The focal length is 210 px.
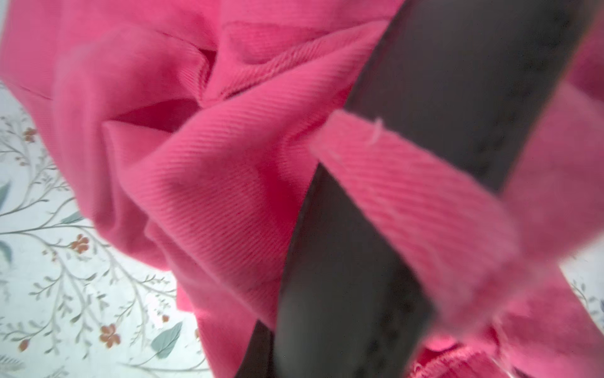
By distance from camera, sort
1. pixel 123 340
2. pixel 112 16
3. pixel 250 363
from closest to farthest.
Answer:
1. pixel 250 363
2. pixel 112 16
3. pixel 123 340

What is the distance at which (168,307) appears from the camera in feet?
0.55

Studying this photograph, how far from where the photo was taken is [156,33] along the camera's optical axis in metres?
0.10

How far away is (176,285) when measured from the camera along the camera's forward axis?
16.6 cm

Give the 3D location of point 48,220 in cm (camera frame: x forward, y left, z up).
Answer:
(18.3, 20.7, -2.7)

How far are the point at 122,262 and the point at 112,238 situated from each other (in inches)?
2.80

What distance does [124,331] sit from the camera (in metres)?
0.17

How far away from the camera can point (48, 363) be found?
0.18 metres

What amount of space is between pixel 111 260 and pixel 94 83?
14.3 cm

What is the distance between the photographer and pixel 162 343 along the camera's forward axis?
0.17m

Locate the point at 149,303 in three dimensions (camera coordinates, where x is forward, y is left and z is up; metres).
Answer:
(0.170, 0.111, -0.088)

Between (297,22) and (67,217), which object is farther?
(67,217)

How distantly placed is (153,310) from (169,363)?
40mm

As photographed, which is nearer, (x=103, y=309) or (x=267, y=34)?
(x=267, y=34)

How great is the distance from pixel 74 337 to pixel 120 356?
44 mm

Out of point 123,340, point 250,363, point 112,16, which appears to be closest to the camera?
point 250,363

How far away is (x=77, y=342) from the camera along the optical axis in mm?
175

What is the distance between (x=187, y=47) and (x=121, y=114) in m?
0.04

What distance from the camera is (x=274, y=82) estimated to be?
0.07 m

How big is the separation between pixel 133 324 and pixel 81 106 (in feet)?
0.53

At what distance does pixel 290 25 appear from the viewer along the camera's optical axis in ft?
0.26

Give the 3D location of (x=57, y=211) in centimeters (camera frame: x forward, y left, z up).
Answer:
(18.3, 19.9, -2.0)

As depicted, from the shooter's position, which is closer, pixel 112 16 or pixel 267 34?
pixel 267 34
